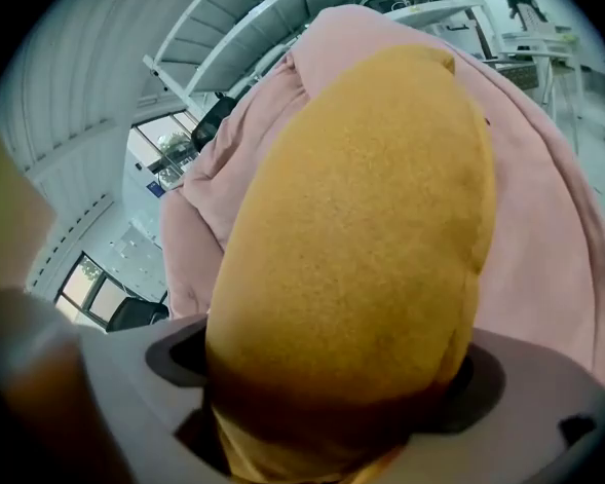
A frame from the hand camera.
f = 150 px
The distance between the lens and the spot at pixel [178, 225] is 15in.
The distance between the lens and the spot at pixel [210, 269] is 15in.
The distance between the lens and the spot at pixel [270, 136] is 9in.
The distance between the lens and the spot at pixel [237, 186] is 11in.
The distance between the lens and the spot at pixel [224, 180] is 12in.
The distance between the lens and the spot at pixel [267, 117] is 9in.
